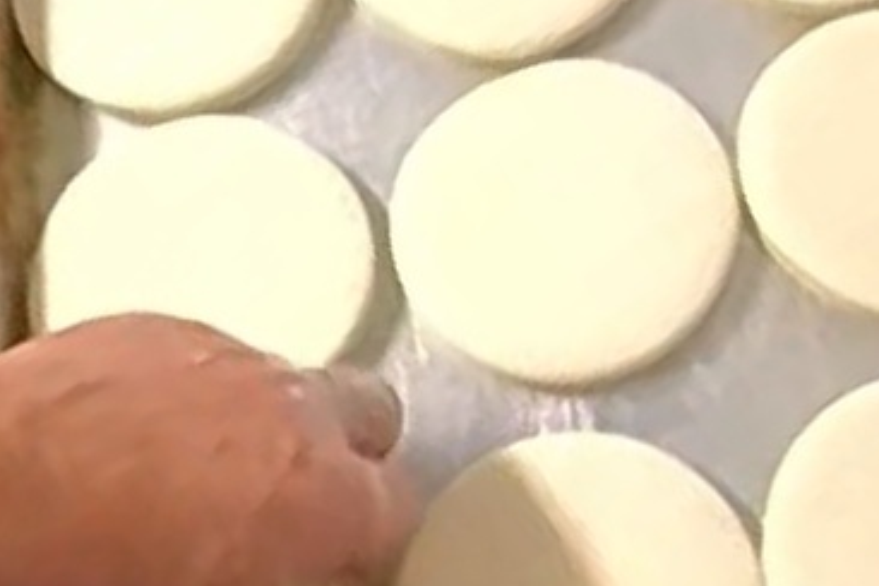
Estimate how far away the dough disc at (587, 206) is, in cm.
58.7
